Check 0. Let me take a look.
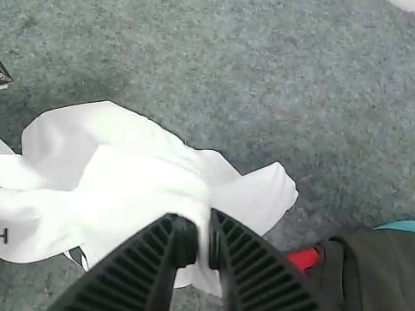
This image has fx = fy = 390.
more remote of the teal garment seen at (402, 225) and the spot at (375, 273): The teal garment seen at (402, 225).
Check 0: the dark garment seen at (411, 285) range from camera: 0.282 metres.
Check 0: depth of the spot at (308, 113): 0.379 metres.
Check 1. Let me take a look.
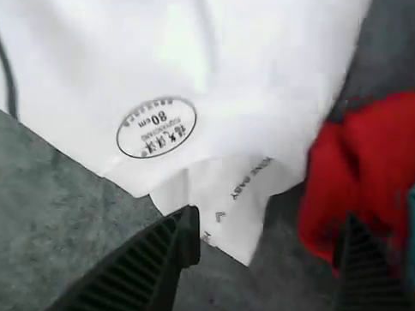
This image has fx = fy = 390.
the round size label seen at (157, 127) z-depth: 0.180 metres.
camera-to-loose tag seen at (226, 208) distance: 0.182 metres.
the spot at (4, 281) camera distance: 0.190 metres.
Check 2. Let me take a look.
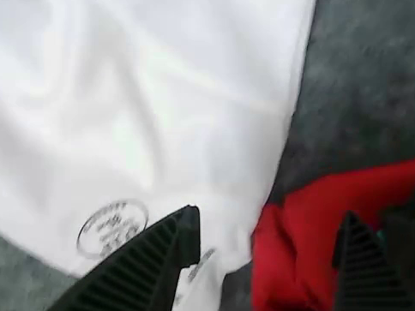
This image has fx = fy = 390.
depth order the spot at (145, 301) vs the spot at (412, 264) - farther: The spot at (412, 264).
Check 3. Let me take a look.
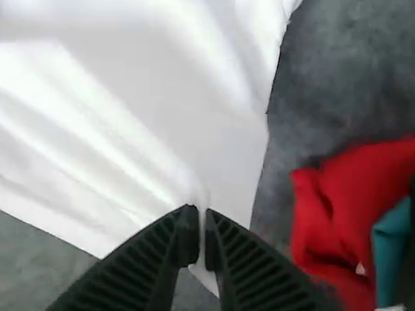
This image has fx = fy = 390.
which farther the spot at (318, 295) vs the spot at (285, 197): The spot at (285, 197).
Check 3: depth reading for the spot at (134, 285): 0.095 metres.
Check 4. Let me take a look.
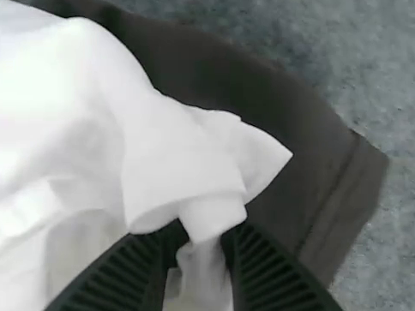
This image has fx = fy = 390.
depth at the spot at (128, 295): 0.091 metres.
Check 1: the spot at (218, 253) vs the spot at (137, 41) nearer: The spot at (137, 41).
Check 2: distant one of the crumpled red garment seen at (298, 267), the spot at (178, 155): The spot at (178, 155).
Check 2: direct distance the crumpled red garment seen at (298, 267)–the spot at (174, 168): 0.080 metres.
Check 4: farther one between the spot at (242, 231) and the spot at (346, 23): The spot at (346, 23).
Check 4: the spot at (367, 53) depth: 0.223 metres.
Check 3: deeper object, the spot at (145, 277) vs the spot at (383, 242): The spot at (383, 242).
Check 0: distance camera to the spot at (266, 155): 0.363 metres.
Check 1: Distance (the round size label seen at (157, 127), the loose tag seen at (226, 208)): 0.050 metres.
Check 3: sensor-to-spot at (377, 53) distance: 0.222 metres.
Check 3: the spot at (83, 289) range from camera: 0.090 metres.
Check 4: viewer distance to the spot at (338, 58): 0.224 metres.
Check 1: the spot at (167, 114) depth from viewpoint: 0.180 metres.
